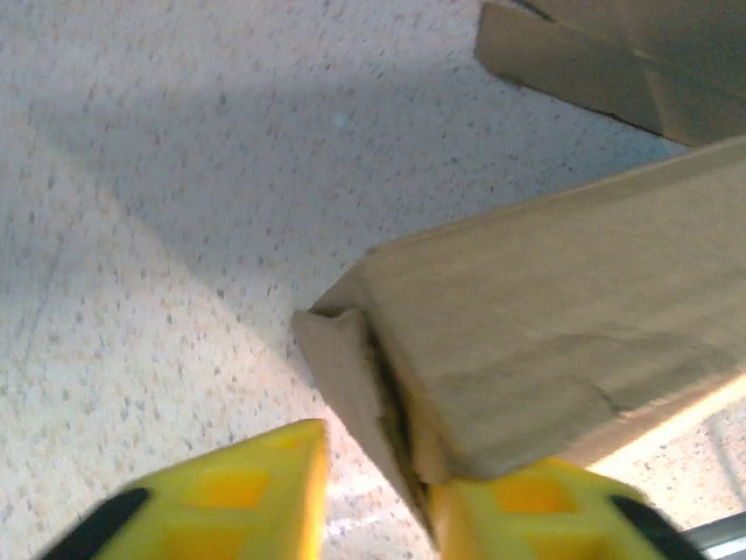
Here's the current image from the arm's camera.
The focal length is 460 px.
planar TCP move to the cardboard box @ (659, 64) = 19.3 cm to the right, 6.4 cm up
the cardboard box @ (659, 64) offset from the gripper tips along pointing direction = 28.2 cm
